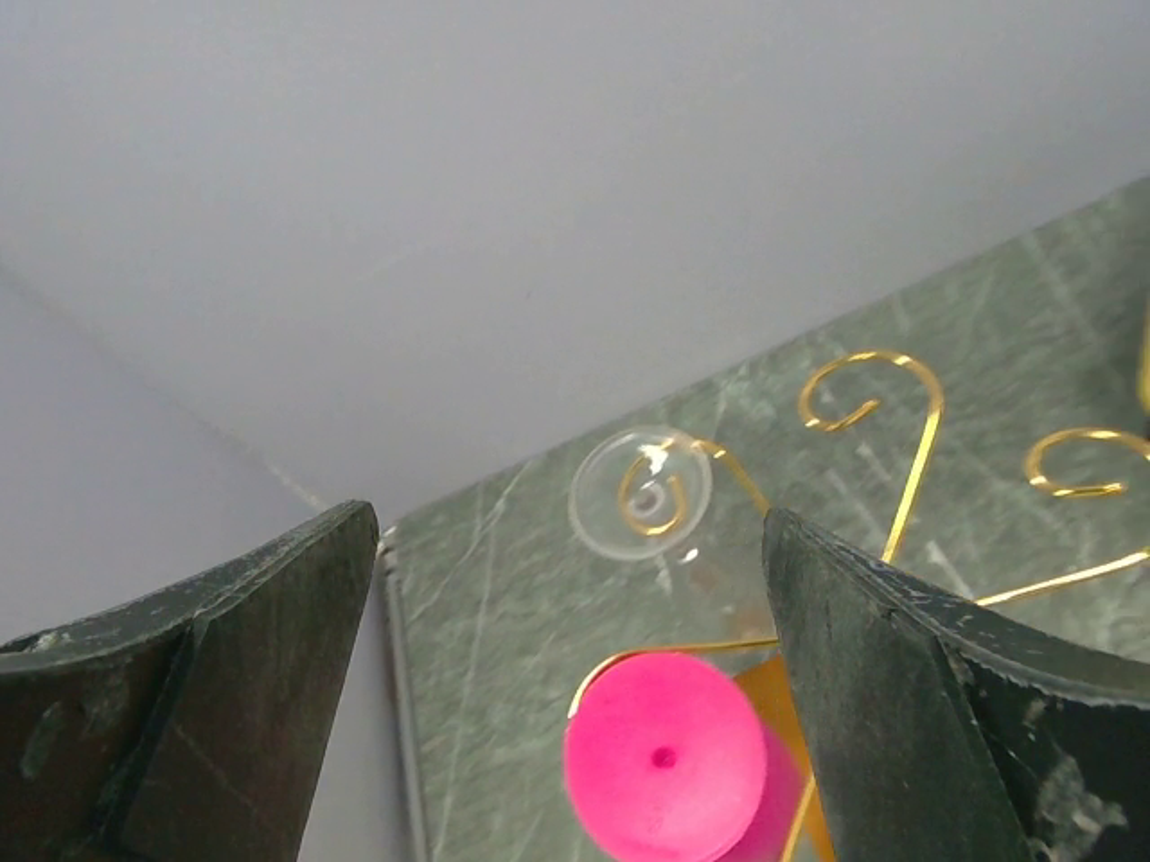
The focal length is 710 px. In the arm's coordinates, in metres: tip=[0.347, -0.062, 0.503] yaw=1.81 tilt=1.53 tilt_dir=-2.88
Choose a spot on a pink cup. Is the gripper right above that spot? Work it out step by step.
Pink cup: at (676, 771)
Where the gripper would land: (708, 714)
Error right in the image ≈ -0.014 m
Error up in the image ≈ -0.018 m
Image right, in the arm's axes = (cos(yaw), sin(yaw)) = (cos(1.81), sin(1.81)) = (-0.237, 0.972)
Image up, in the arm's axes = (-sin(yaw), cos(yaw)) = (-0.972, -0.237)
Move = error right × image right + error up × image up = -0.014 × (-0.237, 0.972) + (-0.018) × (-0.972, -0.237) = (0.021, -0.009) m
New position = tip + move = (0.347, -0.062) + (0.021, -0.009) = (0.368, -0.071) m
Length of the move = √(0.021² + (-0.009)²) = 0.023 m
Lined up (within 0.02 m)? 0.023 ≥ 0.02, so no
